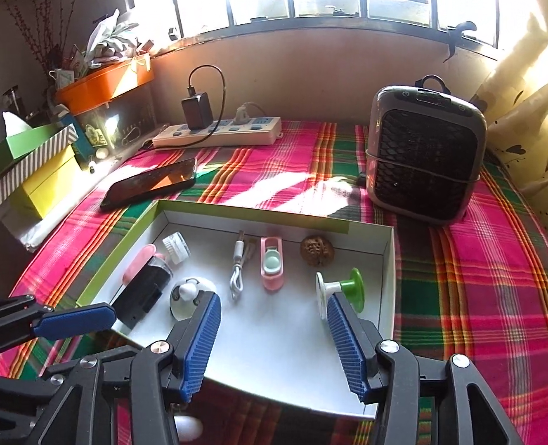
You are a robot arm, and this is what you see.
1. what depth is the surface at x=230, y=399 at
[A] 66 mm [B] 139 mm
B
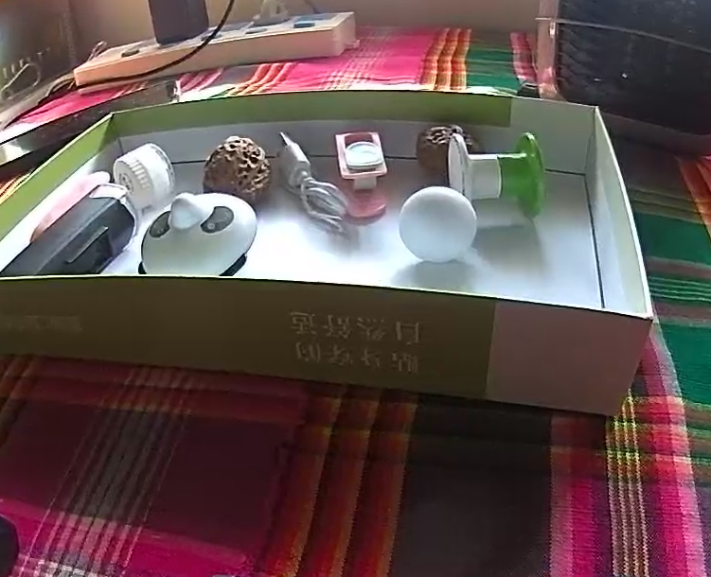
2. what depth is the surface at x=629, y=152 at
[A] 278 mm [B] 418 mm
A
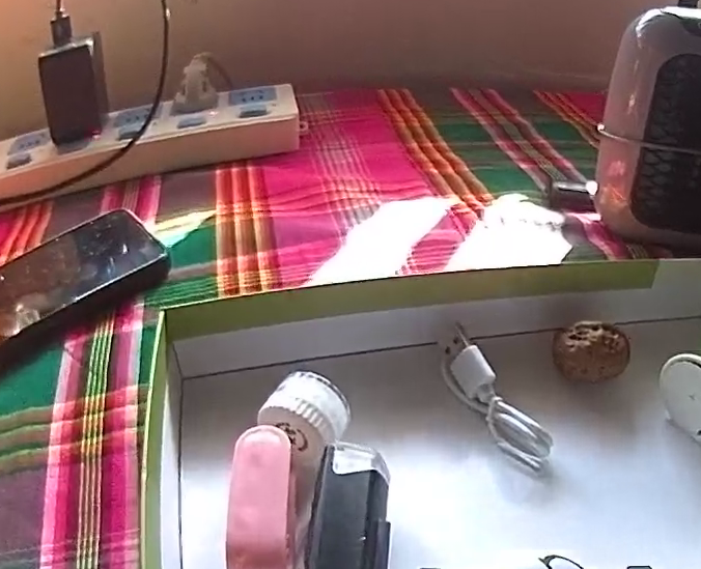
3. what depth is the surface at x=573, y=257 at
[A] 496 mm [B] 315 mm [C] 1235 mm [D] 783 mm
B
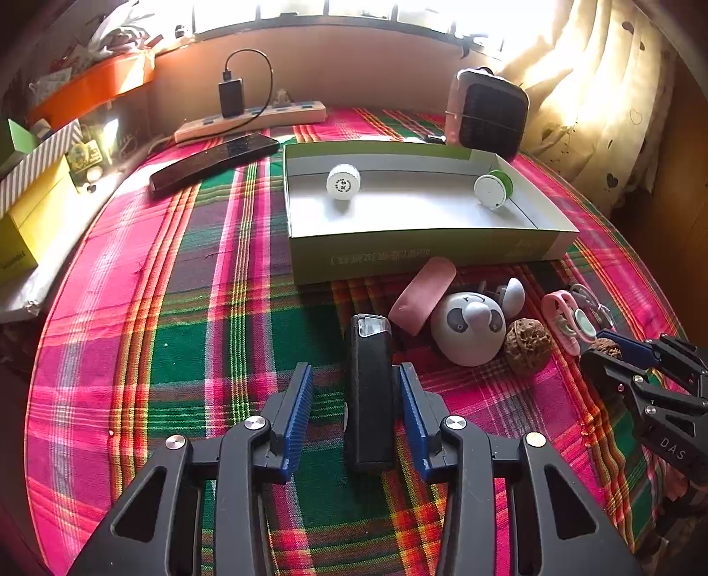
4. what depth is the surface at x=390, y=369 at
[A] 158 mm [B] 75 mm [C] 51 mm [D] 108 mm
D
